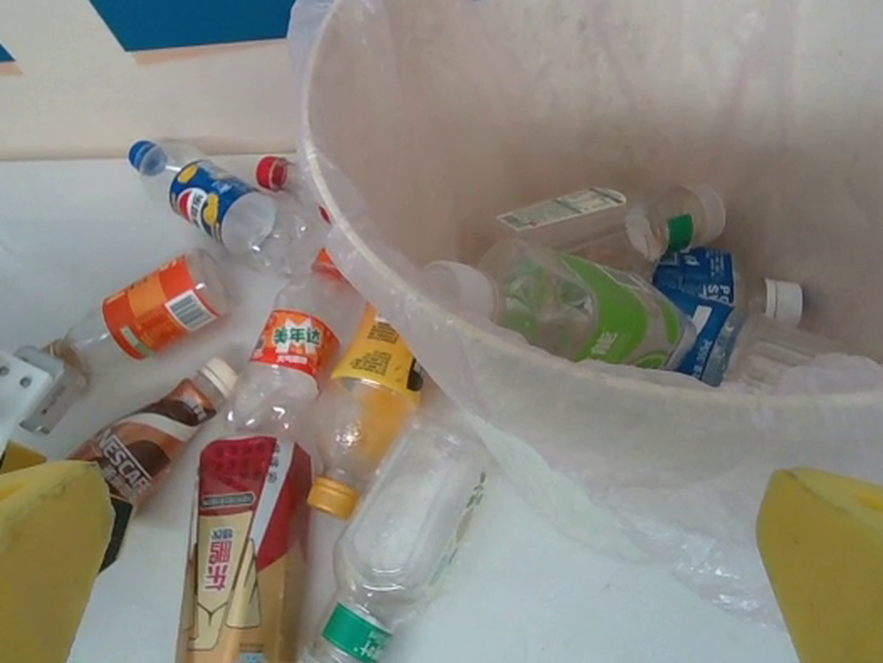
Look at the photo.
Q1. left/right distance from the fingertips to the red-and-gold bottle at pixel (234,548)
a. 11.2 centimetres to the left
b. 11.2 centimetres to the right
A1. a

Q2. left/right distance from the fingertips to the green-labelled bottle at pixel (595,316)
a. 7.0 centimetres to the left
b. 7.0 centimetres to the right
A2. b

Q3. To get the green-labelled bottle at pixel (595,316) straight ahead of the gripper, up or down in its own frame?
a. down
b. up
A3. a

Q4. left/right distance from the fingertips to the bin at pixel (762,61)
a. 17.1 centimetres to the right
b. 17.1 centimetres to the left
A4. a

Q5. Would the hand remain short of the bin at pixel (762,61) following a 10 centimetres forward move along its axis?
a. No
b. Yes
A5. b

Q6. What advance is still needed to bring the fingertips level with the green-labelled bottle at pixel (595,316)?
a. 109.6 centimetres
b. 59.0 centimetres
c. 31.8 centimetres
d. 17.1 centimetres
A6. d

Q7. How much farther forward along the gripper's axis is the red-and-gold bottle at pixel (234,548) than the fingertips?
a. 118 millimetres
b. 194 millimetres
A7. b

